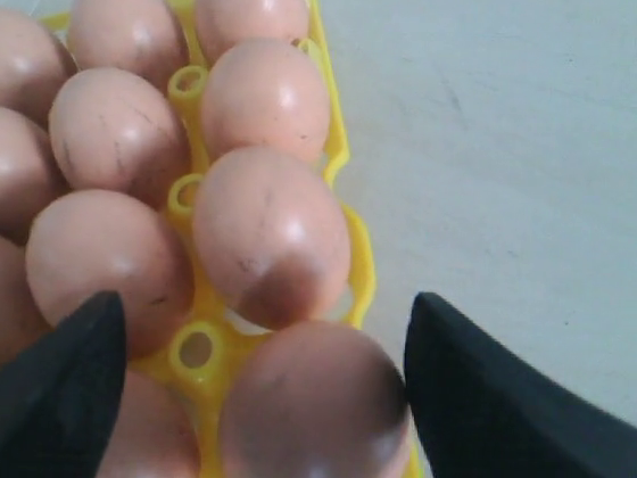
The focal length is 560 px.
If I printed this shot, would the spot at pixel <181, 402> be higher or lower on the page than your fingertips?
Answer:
lower
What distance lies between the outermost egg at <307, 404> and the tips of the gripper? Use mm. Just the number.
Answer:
18
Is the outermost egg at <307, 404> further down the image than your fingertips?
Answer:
yes
